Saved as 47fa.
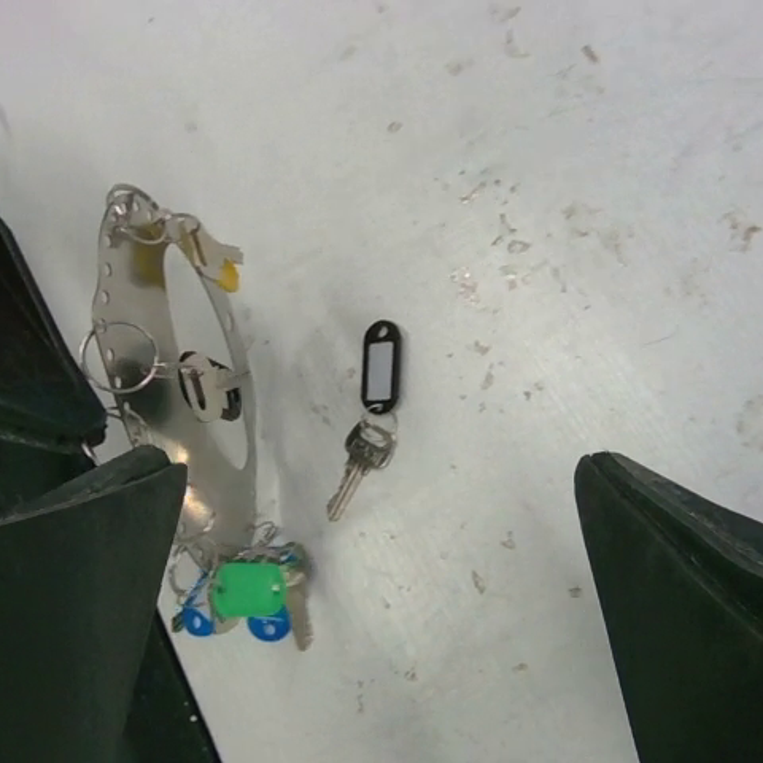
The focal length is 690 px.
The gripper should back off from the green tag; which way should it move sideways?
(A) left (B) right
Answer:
(B) right
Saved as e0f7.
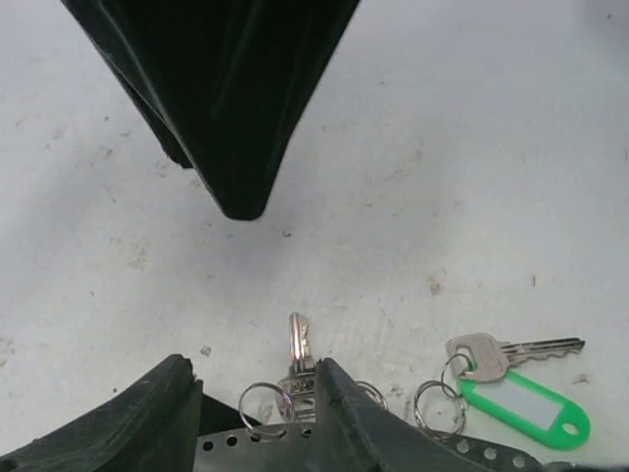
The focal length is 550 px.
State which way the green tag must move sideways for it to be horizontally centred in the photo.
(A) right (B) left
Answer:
(B) left
